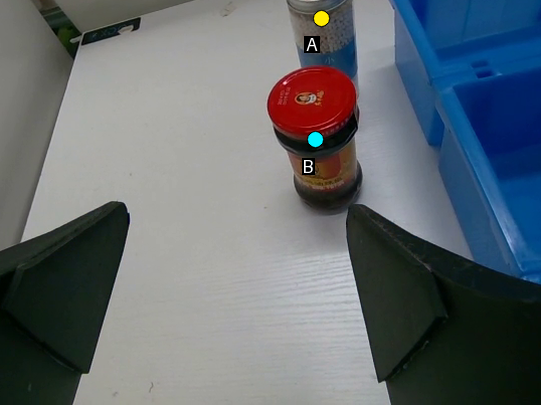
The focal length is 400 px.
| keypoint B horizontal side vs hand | right |
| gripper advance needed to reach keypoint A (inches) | 9 |
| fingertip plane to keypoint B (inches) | 5 |
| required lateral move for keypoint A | right |
